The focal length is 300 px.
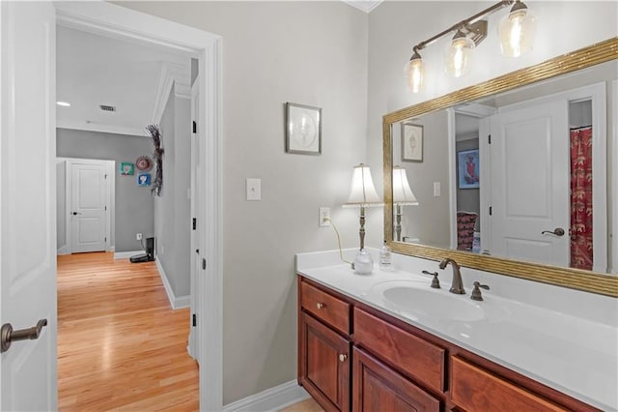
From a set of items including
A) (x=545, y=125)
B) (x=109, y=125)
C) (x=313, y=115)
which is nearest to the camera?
(x=545, y=125)

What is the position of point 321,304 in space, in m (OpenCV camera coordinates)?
(0.06, 0.52, 1.59)

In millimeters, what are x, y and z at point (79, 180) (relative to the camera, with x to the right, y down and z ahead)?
(-4790, -534, 6230)

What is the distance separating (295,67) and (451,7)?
88 centimetres

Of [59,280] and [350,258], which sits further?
[59,280]

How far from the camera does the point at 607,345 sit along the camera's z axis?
90cm

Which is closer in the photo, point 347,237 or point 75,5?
point 75,5

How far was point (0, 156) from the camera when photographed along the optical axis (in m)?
0.71

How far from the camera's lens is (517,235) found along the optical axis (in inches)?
50.8

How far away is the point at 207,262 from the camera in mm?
1586

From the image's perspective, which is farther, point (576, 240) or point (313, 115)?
point (313, 115)

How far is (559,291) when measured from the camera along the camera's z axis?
113cm

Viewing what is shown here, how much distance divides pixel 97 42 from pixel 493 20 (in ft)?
9.92

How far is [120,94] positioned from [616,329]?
4.98 meters

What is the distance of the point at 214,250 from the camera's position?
5.16ft

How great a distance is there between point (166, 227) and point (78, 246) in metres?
3.89

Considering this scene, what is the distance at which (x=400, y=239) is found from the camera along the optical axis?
6.05 feet

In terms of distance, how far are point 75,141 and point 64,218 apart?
5.24 ft

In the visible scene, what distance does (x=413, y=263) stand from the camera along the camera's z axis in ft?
5.65

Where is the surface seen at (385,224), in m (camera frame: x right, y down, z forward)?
(0.50, 0.12, 1.93)

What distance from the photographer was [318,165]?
191cm

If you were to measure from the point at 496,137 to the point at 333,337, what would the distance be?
1218mm

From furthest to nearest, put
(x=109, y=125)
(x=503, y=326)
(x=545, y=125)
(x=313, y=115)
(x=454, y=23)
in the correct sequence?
(x=109, y=125), (x=313, y=115), (x=454, y=23), (x=545, y=125), (x=503, y=326)
